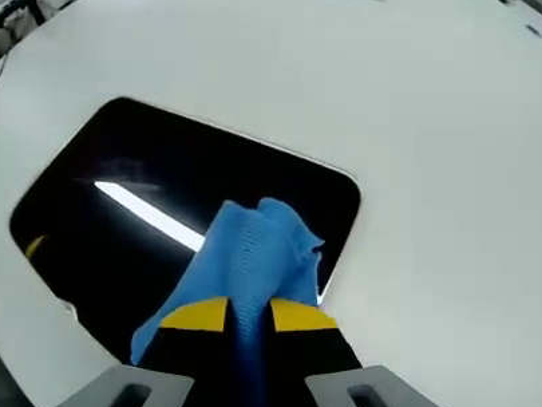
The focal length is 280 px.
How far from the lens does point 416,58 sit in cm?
23.7

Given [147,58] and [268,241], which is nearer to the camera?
[268,241]

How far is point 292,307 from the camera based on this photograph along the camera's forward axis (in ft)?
0.333

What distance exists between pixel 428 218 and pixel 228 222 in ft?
0.395

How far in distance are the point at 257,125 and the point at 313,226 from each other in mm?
87

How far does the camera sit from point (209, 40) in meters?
0.262

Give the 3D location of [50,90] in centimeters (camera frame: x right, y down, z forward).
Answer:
(-27.0, -13.5, 24.9)

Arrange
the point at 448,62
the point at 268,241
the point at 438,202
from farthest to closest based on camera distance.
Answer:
the point at 448,62 > the point at 438,202 > the point at 268,241

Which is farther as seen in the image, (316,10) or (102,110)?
(316,10)

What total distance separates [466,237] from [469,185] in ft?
0.134

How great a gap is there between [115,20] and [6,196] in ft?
1.093

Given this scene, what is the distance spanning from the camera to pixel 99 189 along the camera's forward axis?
170 mm

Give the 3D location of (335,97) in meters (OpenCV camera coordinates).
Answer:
(0.052, -0.082, 0.208)

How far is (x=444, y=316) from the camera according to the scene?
0.417 ft

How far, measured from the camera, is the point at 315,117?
197 mm

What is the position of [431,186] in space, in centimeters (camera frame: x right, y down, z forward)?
(10.7, -0.8, 16.6)

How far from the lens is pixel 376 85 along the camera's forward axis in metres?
0.214

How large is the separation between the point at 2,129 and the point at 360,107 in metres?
0.406

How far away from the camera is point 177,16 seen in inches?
12.08

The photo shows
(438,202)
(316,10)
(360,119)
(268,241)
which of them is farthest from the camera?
(316,10)

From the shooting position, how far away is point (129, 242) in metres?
0.151

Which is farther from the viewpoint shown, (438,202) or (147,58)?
(147,58)

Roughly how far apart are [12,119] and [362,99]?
1.296 ft
